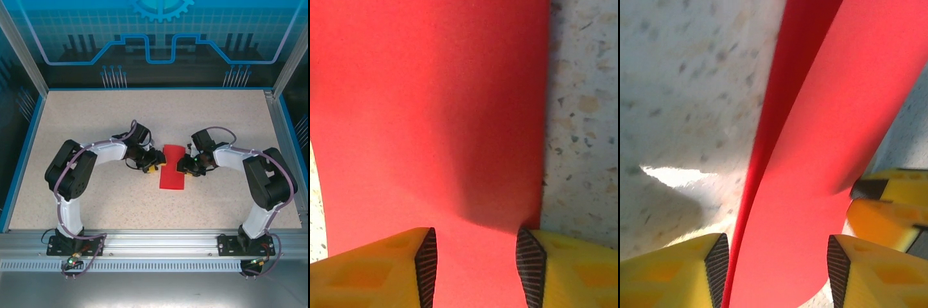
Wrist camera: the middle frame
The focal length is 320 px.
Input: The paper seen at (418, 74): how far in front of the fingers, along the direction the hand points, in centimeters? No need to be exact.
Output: 2 centimeters.
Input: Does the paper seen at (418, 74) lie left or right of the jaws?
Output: Left.
